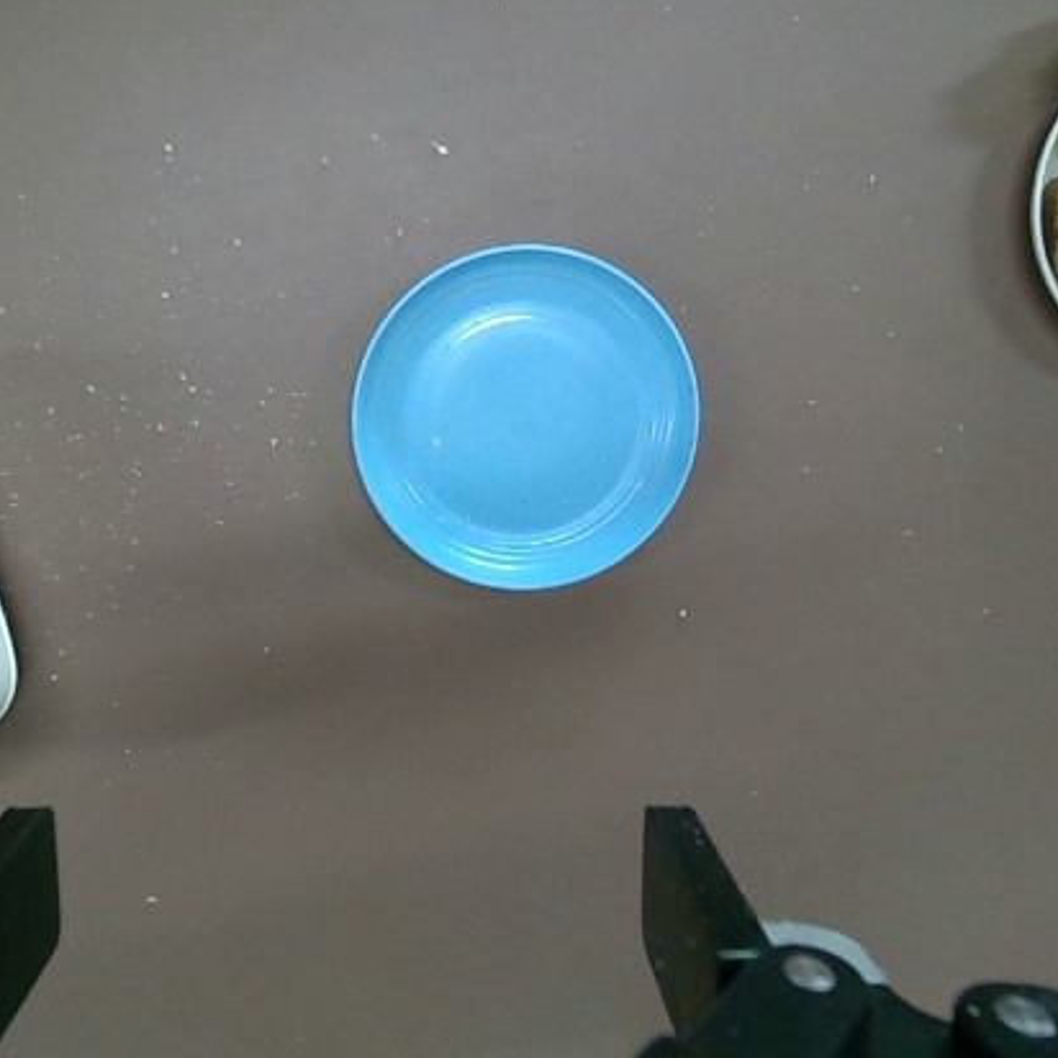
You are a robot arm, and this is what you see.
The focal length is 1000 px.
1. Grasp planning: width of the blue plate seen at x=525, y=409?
In reality, the blue plate seen at x=525, y=409 is 19.6 centimetres wide.
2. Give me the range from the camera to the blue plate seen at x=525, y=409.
The blue plate seen at x=525, y=409 is at a depth of 58.3 centimetres.
